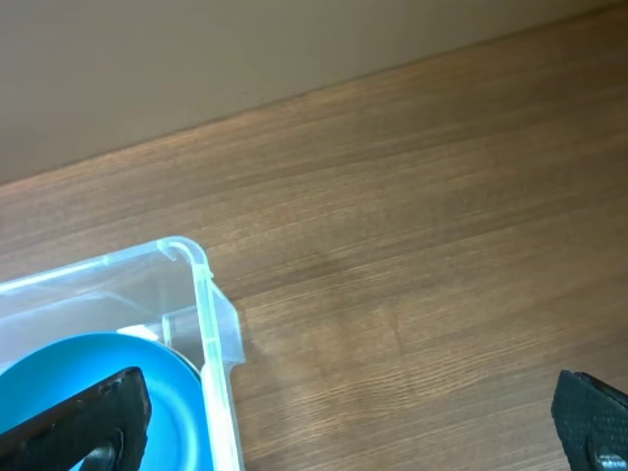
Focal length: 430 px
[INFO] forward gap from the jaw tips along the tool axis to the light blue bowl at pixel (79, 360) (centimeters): 21.5
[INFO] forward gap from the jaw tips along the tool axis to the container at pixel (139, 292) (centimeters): 24.2
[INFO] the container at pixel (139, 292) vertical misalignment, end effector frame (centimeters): 12.9 down
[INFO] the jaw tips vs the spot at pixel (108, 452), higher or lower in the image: higher
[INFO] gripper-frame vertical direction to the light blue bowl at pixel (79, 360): down
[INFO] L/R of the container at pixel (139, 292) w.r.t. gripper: left
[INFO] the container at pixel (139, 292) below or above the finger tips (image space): above
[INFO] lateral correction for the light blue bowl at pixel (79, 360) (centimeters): 24.8 left
